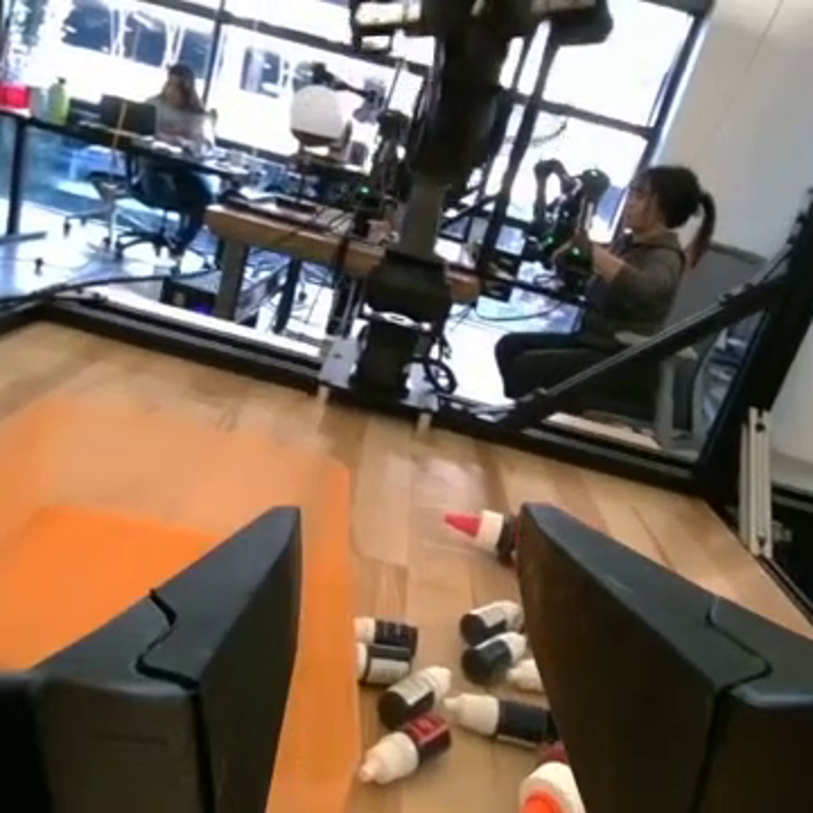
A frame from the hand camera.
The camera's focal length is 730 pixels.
Question: What's the depth to the bottle at pixel (412, 698)? Report lengths in cm. A rough figure will do.
Answer: About 34 cm

Question: Based on the wrist camera, what up or down move of the end effector aligns it with the bottle at pixel (412, 698)? Report lengths in cm. A rough figure will do.
Answer: Down by 18 cm

